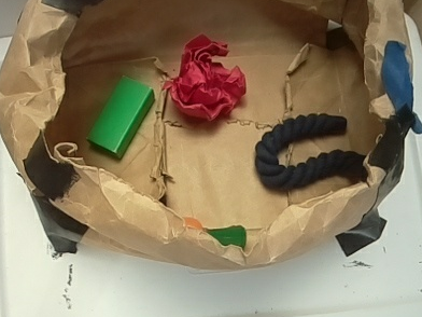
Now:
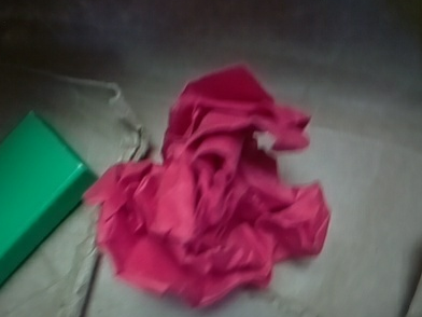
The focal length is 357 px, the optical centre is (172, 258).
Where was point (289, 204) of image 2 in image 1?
[229, 74]
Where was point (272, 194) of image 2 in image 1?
[223, 73]
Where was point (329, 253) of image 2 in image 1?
[252, 99]
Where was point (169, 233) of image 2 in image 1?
[197, 83]
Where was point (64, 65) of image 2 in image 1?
[122, 60]
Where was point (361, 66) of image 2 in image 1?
[240, 30]
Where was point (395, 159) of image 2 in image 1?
[264, 59]
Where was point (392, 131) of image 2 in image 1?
[259, 50]
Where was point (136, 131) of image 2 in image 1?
[164, 74]
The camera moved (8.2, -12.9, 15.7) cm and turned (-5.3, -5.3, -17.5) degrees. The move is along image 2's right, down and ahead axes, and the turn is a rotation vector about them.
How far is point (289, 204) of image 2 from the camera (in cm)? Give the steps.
Match in image 1: (229, 74)
Lens distortion: small
Corrected for the turn = (229, 74) rotated by (5.3, 5.3, 17.5) degrees = (330, 58)
Disparity in y = 58 − 204 = -146 px
Pixels from centre = 58 − 258 = -200 px
Depth = (focal length × move down − pixels from centre × move ahead) ÷ disparity = (357 × (-12.9) − (-200) × 15.7) ÷ (-146) = (-4605.3 − (-3140)) ÷ (-146) = -1465.3 ÷ (-146) = 10.0 cm
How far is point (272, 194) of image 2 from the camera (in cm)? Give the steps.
Match in image 1: (223, 73)
Lens distortion: small
Corrected for the turn = (223, 73) rotated by (5.3, 5.3, 17.5) degrees = (324, 55)
Disparity in y = 55 − 194 = -139 px
Pixels from centre = 55 − 258 = -203 px
Depth = (focal length × move down − pixels from centre × move ahead) ÷ disparity = (357 × (-12.9) − (-203) × 15.7) ÷ (-139) = (-4605.3 − (-3187.1)) ÷ (-139) = -1418.2 ÷ (-139) = 10.2 cm
